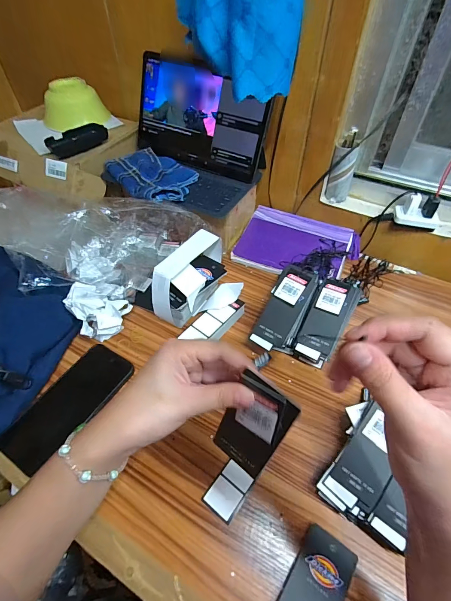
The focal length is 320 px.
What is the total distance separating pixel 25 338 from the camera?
0.430m

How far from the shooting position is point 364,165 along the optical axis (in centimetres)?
59.9

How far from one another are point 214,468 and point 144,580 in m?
0.120

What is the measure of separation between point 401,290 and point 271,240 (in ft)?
0.840

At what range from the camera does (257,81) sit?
416mm

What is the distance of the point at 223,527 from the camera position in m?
0.339

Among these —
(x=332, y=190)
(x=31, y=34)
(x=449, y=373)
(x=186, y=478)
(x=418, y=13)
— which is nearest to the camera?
(x=449, y=373)

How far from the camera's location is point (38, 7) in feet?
2.538

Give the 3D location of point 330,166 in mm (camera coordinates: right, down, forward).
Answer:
(191, -245, 579)

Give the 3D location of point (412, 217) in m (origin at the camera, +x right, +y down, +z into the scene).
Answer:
(0.325, -0.145, 0.551)

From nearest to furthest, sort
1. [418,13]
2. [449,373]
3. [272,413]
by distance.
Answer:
[449,373] < [272,413] < [418,13]

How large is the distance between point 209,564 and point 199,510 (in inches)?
1.87

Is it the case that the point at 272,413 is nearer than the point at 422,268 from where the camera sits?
Yes

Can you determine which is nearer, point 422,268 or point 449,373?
point 449,373

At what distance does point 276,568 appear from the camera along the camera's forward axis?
31.9cm

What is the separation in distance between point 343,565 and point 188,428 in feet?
0.695

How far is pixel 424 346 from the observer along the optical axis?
0.161m

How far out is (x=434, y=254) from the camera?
584mm

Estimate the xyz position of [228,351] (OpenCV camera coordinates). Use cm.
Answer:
(0.2, 3.8, 23.6)

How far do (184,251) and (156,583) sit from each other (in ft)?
1.285

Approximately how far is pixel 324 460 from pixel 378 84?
56.0cm

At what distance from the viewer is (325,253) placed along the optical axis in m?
0.593

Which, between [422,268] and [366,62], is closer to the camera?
[366,62]
